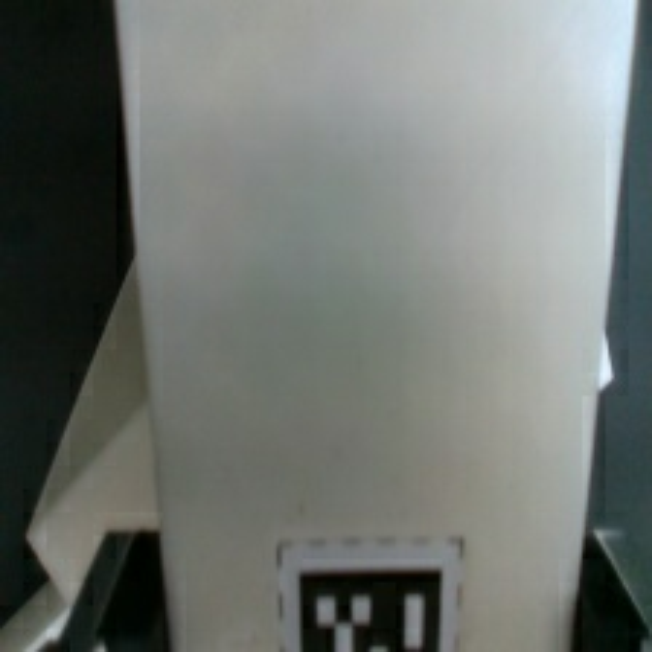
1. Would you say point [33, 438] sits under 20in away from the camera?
Yes
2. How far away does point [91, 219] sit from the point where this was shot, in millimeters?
215mm
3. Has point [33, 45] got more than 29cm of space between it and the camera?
No
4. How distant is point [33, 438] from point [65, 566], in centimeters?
14.9cm
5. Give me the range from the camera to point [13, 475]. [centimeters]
23.3cm
